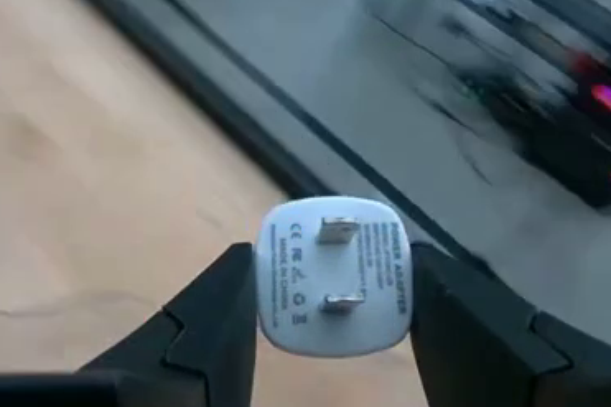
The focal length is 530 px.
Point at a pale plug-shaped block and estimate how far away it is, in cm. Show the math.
Pixel: (335, 279)
Edges: (333, 196), (333, 356)
Span in the image = 356 - 196 = 160 px
Actual span ≈ 2.9 cm
Distance from the camera = focal length × actual span / span in the image = 530 × 2.9 / 160 = 9.6 cm
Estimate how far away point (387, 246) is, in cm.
9.7
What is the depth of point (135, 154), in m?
0.359
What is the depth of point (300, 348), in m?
0.091
